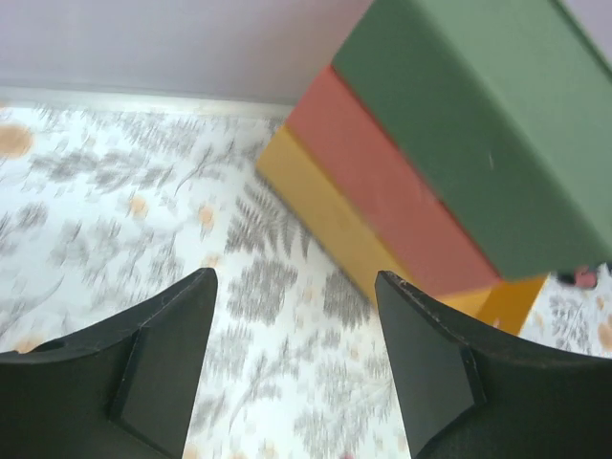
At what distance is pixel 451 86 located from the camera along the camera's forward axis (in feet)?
0.687

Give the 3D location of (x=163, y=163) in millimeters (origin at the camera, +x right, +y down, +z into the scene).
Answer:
(-124, -63, 341)

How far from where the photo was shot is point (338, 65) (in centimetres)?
24.6

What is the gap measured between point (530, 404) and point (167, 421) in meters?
0.085

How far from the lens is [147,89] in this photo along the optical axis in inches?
14.54

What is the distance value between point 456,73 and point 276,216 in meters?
0.215

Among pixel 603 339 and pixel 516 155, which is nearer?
pixel 516 155

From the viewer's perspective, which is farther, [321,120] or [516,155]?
[321,120]

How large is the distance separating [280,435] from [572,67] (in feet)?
1.171

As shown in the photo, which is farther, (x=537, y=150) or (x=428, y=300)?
(x=537, y=150)

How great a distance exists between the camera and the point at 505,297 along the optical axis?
439 millimetres

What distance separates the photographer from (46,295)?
10.56 inches

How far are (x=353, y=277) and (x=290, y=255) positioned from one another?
0.221 feet

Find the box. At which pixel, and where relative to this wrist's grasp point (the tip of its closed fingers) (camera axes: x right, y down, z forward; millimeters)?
[449,143], offset (94, -73, 79)

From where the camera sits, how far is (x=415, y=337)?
102mm

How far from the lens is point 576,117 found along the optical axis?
0.783 feet

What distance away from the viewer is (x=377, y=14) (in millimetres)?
211

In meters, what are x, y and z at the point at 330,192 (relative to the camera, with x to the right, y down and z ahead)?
(0.027, -0.035, 0.324)
